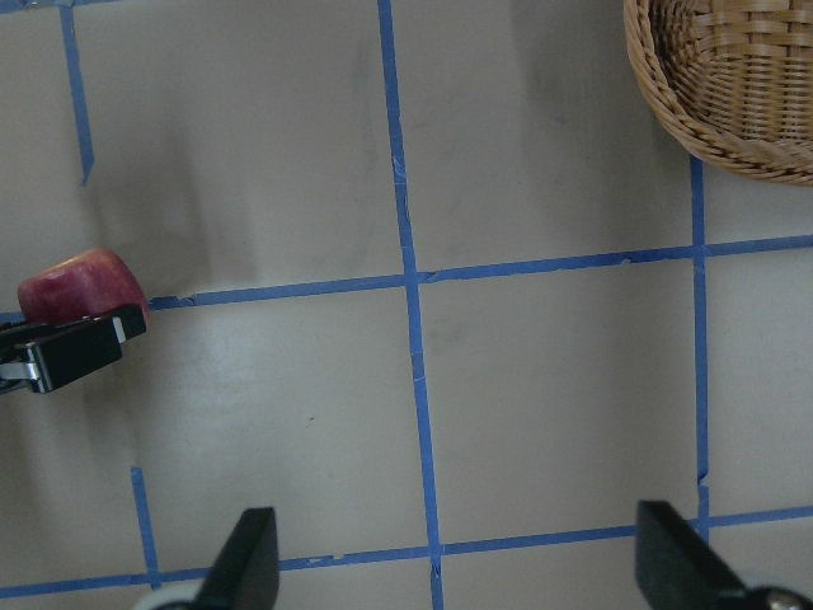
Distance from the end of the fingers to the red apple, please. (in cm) 34.5 cm
